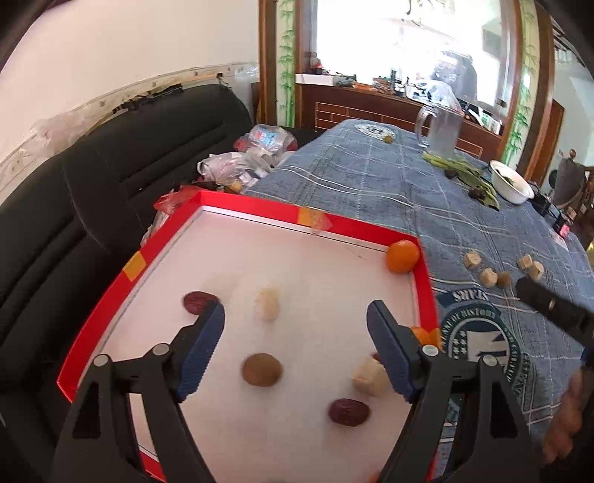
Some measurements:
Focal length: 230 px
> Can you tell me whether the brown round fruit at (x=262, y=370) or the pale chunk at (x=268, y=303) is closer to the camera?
the brown round fruit
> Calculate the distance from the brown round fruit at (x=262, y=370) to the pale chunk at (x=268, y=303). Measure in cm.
4.9 cm
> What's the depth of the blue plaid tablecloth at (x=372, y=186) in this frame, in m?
0.342 m
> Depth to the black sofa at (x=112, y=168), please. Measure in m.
0.561 m
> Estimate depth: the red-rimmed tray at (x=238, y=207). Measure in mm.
254 mm
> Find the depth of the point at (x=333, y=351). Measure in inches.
6.0 in
